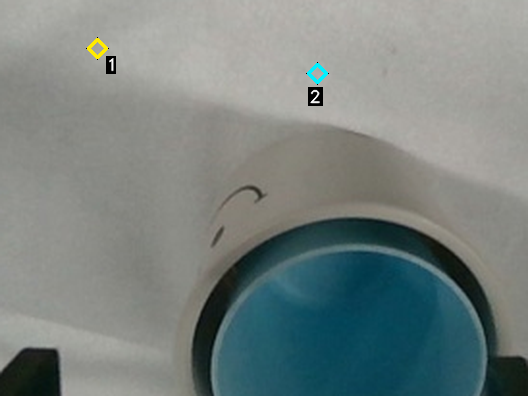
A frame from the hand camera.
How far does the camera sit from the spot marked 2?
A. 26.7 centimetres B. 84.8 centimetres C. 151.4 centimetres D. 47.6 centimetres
A. 26.7 centimetres

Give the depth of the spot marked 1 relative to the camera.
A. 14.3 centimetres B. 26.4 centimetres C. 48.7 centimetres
B. 26.4 centimetres

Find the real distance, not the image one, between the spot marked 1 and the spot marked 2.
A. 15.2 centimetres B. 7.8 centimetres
B. 7.8 centimetres

